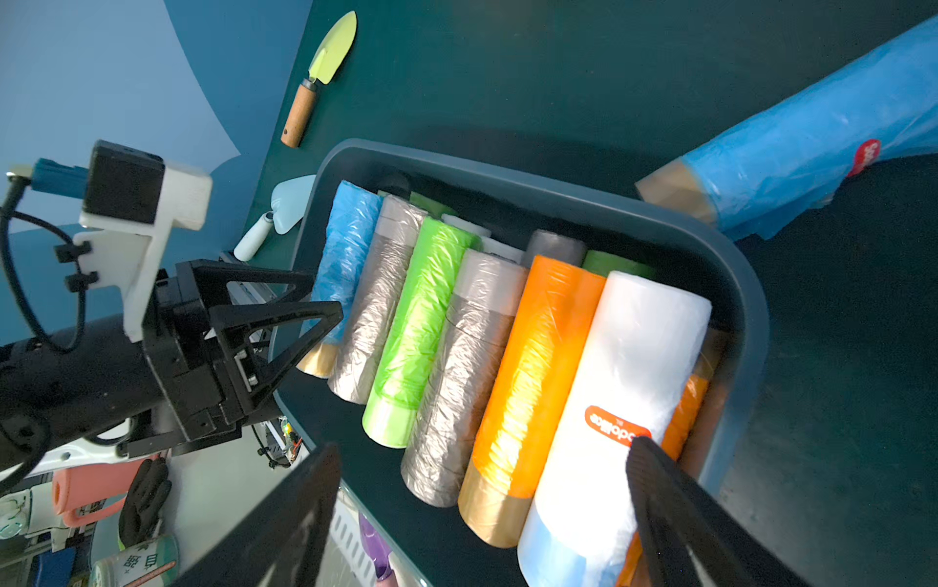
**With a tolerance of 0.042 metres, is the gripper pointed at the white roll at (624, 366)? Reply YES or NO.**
NO.

